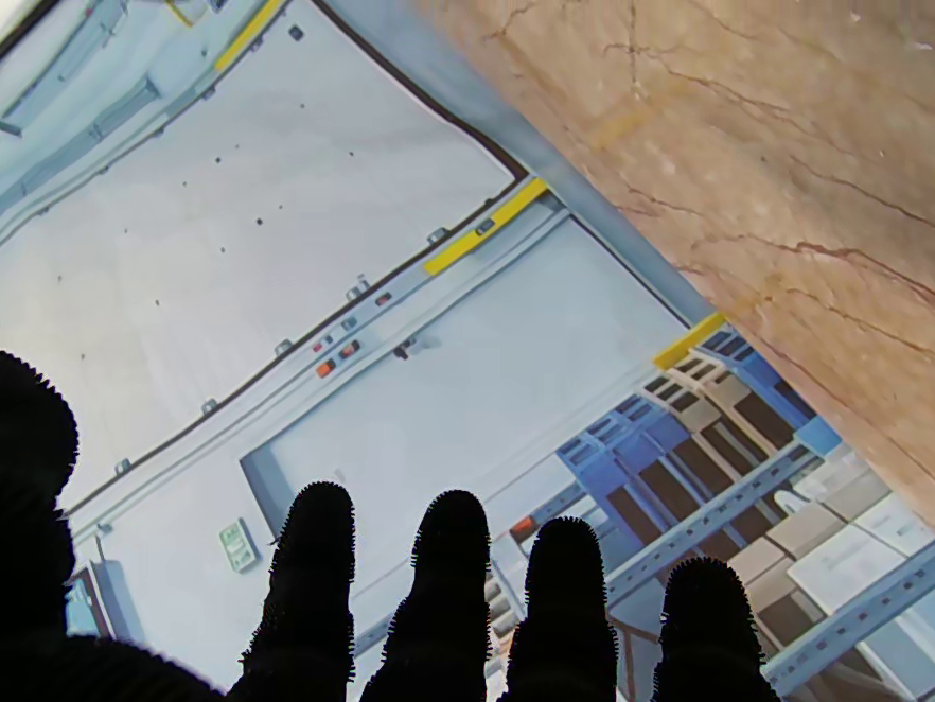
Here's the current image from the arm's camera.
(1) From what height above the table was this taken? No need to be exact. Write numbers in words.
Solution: Seven inches
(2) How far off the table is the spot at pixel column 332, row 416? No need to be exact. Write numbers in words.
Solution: Twelve inches
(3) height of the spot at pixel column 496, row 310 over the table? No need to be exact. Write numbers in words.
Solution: Five inches
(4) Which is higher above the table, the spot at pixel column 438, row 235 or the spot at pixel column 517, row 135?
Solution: The spot at pixel column 438, row 235
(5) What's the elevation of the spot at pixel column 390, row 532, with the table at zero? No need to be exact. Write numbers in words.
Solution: Twelve inches
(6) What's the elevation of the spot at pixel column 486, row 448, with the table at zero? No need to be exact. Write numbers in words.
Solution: Eight inches
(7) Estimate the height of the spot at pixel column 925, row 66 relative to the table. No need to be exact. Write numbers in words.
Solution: Zero inches
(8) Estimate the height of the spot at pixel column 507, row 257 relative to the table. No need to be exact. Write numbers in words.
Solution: Four inches
